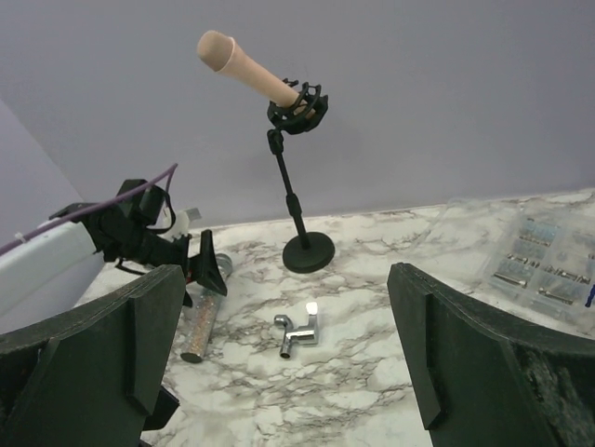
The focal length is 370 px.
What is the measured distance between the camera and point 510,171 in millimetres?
715

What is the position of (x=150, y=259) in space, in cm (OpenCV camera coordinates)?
(-23.7, 5.3, 57.6)

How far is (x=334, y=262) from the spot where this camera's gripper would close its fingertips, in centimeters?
58.8

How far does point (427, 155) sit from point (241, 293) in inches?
18.13

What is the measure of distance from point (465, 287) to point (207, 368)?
454 mm

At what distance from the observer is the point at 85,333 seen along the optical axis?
82mm

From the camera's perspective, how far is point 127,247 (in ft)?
1.78

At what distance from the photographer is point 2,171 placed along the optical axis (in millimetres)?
764

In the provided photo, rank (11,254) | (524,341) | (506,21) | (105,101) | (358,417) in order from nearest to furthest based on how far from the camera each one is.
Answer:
(524,341)
(11,254)
(358,417)
(506,21)
(105,101)

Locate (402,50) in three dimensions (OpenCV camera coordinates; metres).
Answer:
(0.171, -0.291, 0.605)

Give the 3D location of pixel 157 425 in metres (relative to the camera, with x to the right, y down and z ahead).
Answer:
(-0.094, 0.132, 0.240)

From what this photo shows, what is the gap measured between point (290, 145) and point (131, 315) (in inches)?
26.82

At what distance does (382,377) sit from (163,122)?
2.114 ft

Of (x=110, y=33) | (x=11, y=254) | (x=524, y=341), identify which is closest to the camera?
(x=524, y=341)

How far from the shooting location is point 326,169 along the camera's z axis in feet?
2.56

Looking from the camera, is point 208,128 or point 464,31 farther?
point 208,128

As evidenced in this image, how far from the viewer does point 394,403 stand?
1.622 ft

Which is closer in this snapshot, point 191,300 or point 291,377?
point 291,377

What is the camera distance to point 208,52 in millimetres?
460

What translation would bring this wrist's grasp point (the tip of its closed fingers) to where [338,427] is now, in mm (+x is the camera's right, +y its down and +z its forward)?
(59, 253, 341)

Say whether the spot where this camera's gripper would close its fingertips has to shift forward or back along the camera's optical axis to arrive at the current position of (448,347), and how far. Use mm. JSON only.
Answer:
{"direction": "back", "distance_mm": 57}

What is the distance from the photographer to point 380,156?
2.428 ft

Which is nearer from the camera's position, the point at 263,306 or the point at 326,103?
the point at 326,103

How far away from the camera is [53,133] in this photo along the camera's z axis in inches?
32.58

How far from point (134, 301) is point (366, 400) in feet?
1.58

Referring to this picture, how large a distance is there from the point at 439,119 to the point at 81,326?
0.70 m

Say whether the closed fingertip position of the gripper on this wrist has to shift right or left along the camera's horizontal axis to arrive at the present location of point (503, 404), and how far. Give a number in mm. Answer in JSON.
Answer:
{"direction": "right", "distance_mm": 44}
